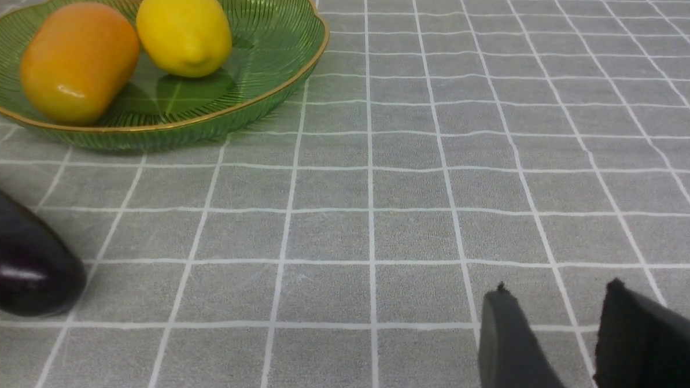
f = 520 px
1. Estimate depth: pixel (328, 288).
approximately 26.0 cm
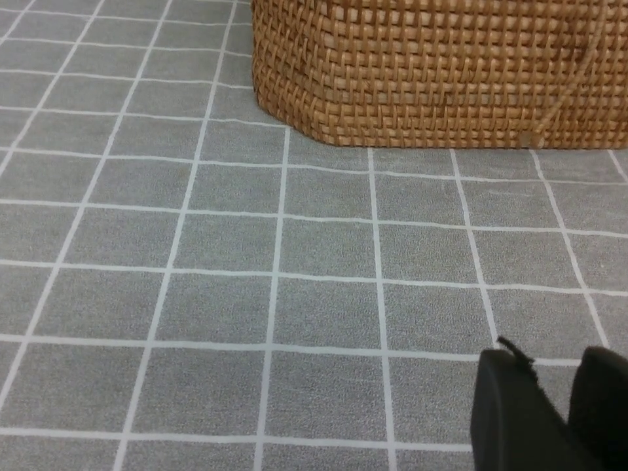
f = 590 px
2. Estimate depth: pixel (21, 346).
approximately 23.3 cm
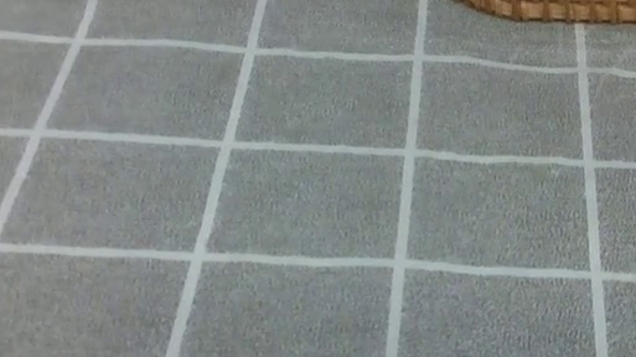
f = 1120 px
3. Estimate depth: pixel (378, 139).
approximately 30.4 cm
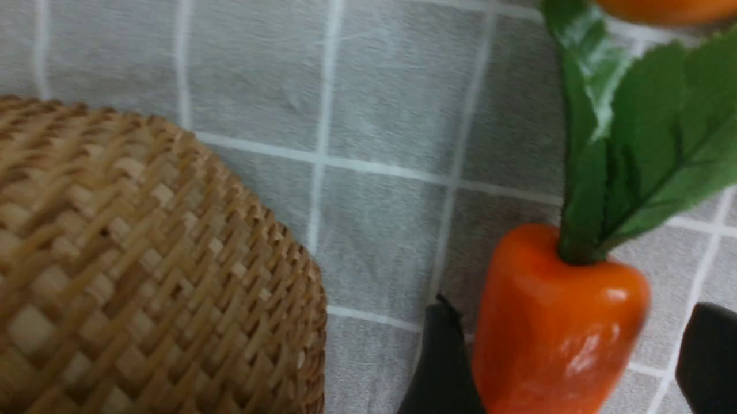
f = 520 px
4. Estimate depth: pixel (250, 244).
approximately 12.3 cm
